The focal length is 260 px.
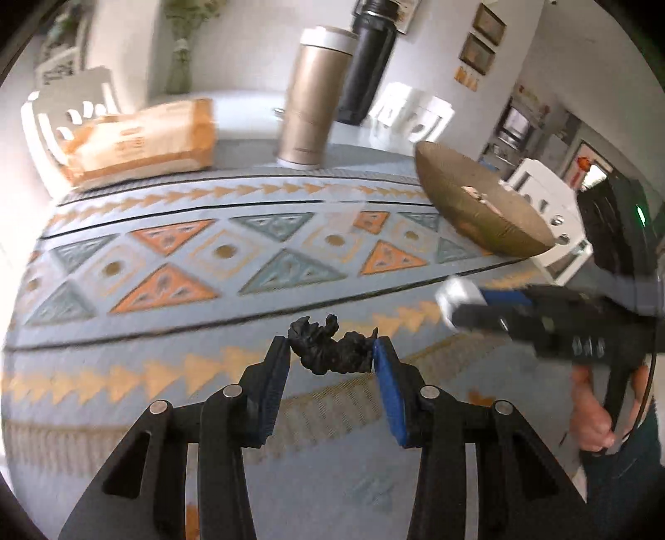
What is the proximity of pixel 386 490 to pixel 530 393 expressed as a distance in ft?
0.573

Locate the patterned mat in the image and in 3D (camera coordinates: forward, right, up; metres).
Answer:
(207,258), at (0.184, -0.095, 0.015)

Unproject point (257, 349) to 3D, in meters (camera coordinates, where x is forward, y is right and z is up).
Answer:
(0.149, -0.045, -0.044)

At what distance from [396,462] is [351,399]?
1.97 inches

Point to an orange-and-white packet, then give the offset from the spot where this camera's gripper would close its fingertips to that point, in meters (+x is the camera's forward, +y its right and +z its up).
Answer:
(141,141), offset (0.054, -0.198, 0.179)

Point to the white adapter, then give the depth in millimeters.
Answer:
(457, 295), 160 millimeters

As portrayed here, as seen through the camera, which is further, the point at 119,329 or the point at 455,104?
the point at 455,104

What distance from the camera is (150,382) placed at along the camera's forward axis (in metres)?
0.112

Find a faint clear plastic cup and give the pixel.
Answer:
(344, 216)

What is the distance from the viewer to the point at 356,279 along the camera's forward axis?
211 mm

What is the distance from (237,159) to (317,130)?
0.113m

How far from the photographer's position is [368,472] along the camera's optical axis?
11.3 centimetres

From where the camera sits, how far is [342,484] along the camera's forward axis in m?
0.105

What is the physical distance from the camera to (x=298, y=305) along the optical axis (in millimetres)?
179

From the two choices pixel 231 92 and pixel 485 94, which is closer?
pixel 231 92

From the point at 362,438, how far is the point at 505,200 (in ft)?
1.574

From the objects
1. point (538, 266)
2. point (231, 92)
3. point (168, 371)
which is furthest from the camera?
point (231, 92)

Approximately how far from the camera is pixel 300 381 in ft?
0.466

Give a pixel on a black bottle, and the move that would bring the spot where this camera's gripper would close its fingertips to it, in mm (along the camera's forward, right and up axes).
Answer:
[366,62], offset (317, 88, 551)

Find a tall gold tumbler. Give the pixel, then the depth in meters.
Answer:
(309, 99), 0.251 meters

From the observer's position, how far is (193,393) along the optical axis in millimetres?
118

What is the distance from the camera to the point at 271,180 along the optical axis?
28.2 cm

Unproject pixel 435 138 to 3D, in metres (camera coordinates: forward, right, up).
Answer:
(0.689, 0.342, 0.452)
